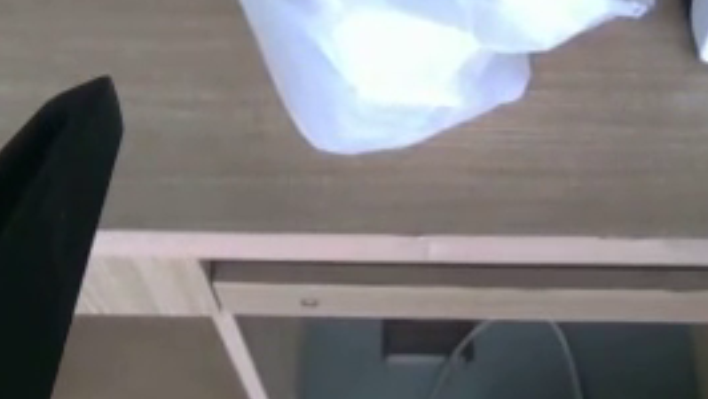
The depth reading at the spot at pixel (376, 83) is 0.35 m.
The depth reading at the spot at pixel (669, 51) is 0.47 m.
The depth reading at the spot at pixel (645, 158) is 0.44 m.
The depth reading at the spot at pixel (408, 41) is 0.34 m.
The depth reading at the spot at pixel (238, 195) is 0.43 m.
